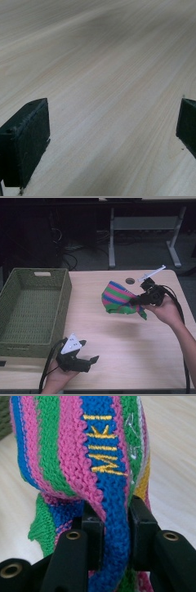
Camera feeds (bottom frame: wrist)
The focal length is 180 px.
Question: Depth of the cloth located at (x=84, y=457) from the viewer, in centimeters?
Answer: 7.7 cm from the camera.

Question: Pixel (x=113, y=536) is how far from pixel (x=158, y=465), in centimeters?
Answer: Just about 20.7 cm.

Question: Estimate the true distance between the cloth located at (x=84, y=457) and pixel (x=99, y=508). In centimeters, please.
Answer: roughly 2.3 cm

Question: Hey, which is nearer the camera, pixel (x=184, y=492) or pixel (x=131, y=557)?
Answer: Pixel (x=131, y=557), it seems.

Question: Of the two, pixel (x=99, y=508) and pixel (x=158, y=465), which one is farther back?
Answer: Pixel (x=158, y=465).

